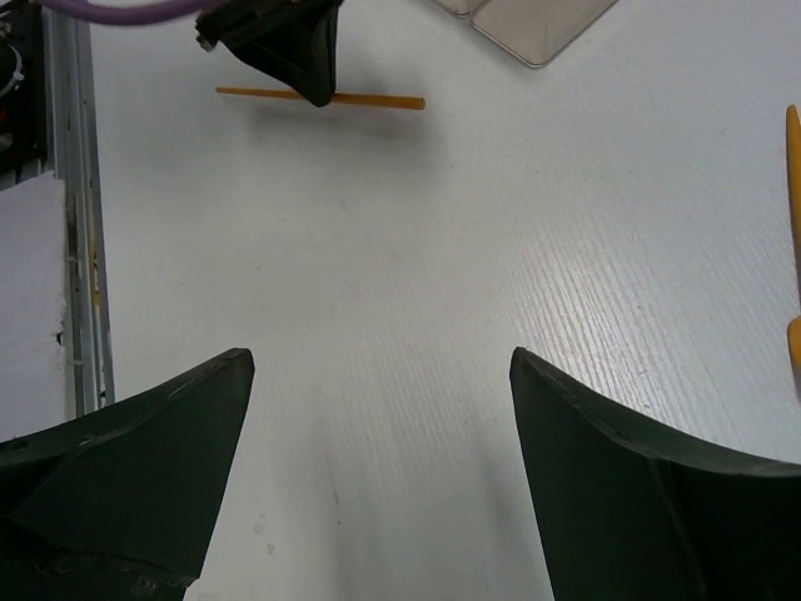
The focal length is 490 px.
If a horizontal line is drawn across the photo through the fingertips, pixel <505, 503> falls below it.
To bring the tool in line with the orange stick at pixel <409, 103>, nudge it right.
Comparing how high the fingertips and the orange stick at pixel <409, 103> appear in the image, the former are lower.
